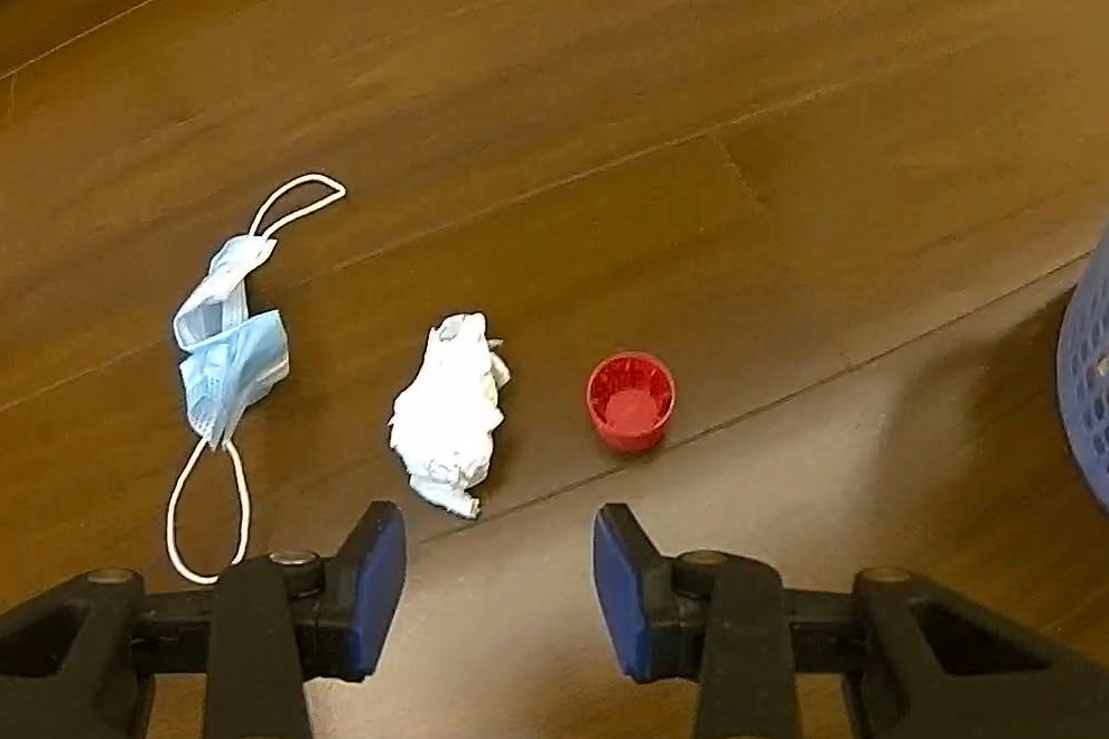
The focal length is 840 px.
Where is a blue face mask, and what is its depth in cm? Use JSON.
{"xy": [229, 349], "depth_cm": 32.4}
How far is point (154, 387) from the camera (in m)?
0.390
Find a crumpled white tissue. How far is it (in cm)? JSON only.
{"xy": [450, 408], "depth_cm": 33.0}
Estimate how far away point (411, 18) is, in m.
0.476
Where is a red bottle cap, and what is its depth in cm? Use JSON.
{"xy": [632, 399], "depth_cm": 34.1}
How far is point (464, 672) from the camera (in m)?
0.309
